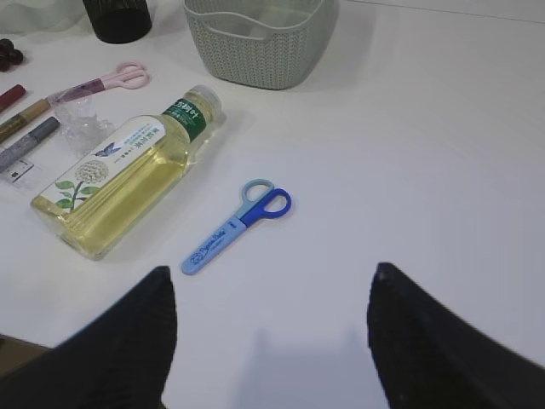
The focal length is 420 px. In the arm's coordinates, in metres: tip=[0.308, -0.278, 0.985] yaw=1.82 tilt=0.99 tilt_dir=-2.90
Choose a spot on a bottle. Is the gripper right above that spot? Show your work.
Bottle: at (129, 182)
Spot straight below the gripper: (263, 386)
Offset right in the picture ≈ -0.118 m
Offset up in the picture ≈ 0.162 m
Picture right, in the arm's axes = (cos(yaw), sin(yaw)) = (cos(1.82), sin(1.82)) = (-0.247, 0.969)
Picture up, in the arm's axes = (-sin(yaw), cos(yaw)) = (-0.969, -0.247)
Move = offset right × picture right + offset up × picture up = -0.118 × (-0.247, 0.969) + 0.162 × (-0.969, -0.247) = (-0.128, -0.154) m
Target = tip + move = (0.308, -0.278) + (-0.128, -0.154) = (0.180, -0.432) m
Distance to move = √((-0.128)² + (-0.154)²) = 0.200 m
Lined up (within 0.02 m)? 0.200 ≥ 0.02, so no
